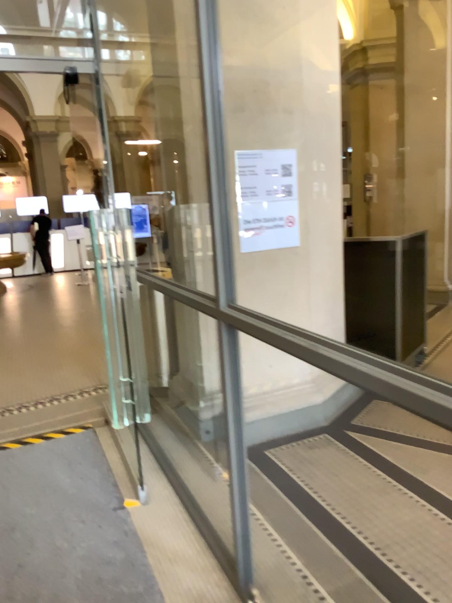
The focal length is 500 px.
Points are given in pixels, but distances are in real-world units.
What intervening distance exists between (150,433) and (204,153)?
2.28m

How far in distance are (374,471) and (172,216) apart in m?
2.01

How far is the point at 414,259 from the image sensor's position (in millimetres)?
4133

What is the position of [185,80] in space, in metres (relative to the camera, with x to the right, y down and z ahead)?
(-0.24, -1.30, 2.95)

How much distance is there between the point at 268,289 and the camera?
127 inches

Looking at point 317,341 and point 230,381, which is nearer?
point 317,341

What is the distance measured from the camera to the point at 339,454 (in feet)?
9.93

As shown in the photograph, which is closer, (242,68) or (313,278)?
(242,68)

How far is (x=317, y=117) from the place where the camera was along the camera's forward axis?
3.29 meters

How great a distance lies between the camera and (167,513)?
2508 millimetres

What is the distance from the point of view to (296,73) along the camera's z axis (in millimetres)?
3107

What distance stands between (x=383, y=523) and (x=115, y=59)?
319cm

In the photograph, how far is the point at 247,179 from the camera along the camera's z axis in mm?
3041

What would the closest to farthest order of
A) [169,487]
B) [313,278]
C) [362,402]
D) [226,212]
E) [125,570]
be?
1. [226,212]
2. [125,570]
3. [169,487]
4. [313,278]
5. [362,402]

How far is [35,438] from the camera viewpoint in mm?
3492

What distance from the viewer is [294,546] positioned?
221 cm

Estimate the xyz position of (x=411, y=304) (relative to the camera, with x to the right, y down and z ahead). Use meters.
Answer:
(1.54, 0.03, 4.13)

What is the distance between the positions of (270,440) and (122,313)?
135cm

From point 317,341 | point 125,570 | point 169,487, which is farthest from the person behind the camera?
point 169,487

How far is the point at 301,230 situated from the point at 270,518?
5.78 feet

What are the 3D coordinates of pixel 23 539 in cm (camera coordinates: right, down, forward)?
(-98, 115, 240)

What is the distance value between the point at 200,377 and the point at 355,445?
1147 mm

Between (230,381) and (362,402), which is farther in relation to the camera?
(362,402)
